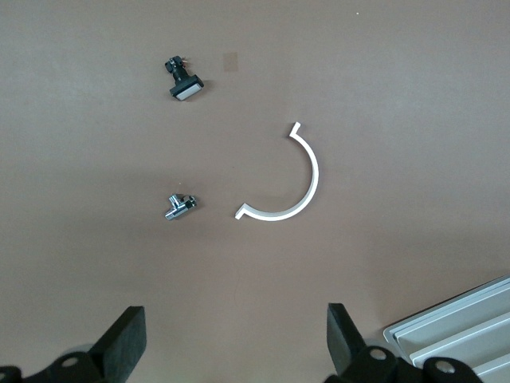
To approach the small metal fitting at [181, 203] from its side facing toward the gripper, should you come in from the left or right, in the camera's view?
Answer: right
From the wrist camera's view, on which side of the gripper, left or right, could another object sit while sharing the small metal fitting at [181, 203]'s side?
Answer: left
